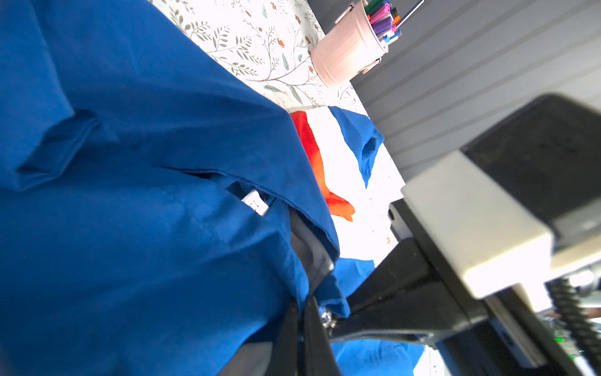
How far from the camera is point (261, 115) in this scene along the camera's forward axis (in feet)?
0.584

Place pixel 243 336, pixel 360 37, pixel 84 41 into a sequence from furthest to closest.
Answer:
1. pixel 360 37
2. pixel 84 41
3. pixel 243 336

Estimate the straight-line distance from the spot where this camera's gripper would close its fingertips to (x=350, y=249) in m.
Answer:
0.217

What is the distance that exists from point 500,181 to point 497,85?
0.629 metres

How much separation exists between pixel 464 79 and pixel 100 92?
25.71 inches

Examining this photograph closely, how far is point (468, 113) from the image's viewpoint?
20.72 inches

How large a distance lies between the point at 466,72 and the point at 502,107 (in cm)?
11.5

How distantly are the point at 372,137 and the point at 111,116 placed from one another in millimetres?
401

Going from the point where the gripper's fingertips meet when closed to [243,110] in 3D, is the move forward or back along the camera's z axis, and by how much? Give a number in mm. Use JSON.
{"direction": "forward", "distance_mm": 78}

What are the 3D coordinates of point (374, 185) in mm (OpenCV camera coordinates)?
(162, -4, 461)

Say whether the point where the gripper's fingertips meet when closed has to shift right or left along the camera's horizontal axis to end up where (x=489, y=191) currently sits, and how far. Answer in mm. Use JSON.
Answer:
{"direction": "right", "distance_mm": 41}

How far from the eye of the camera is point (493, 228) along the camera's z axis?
0.044 metres

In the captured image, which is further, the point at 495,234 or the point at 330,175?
the point at 330,175

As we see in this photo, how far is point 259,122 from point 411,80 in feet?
1.729

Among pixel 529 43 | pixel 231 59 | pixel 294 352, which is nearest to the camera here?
pixel 294 352

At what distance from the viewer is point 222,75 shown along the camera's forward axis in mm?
179

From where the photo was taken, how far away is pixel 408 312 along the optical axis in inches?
4.06

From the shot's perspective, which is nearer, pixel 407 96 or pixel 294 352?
pixel 294 352

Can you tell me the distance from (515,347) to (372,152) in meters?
0.348

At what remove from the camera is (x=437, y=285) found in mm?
103

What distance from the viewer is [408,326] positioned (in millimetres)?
100

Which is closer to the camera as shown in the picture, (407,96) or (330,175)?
(330,175)

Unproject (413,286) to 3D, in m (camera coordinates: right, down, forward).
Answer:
(0.059, 0.048, 0.110)

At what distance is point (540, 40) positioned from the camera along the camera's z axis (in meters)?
0.416

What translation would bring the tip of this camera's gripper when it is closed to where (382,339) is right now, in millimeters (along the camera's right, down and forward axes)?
(43, 25, 16)

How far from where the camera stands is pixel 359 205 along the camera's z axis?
344 mm

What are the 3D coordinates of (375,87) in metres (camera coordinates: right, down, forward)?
(0.209, -0.258, 0.582)
